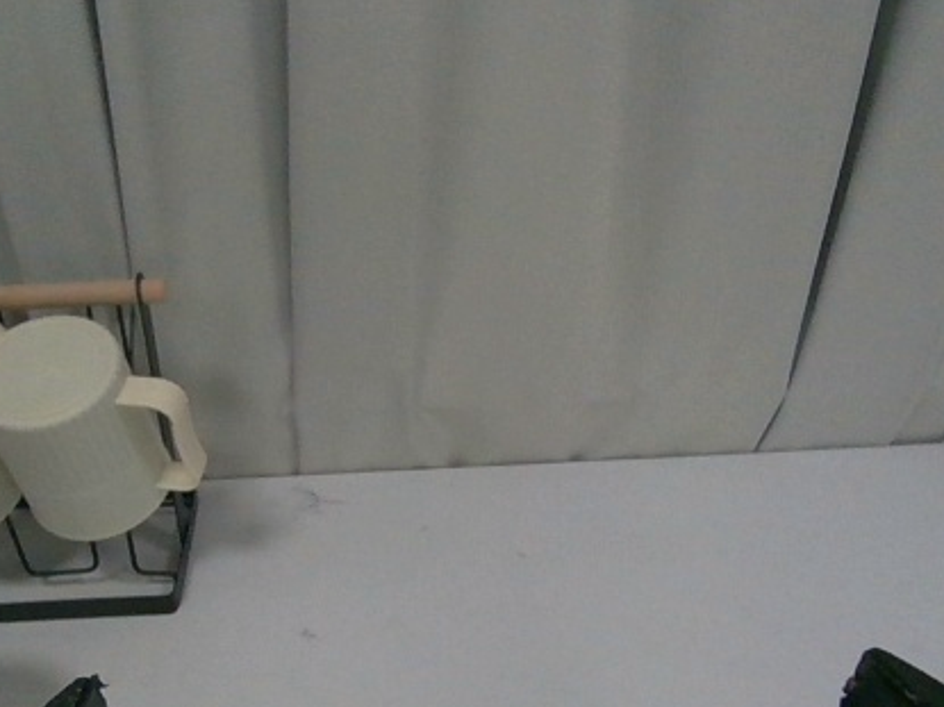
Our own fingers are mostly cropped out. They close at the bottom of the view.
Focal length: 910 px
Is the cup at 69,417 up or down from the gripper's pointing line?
down
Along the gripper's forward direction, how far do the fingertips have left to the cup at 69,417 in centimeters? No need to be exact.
30
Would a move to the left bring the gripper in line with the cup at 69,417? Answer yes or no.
yes
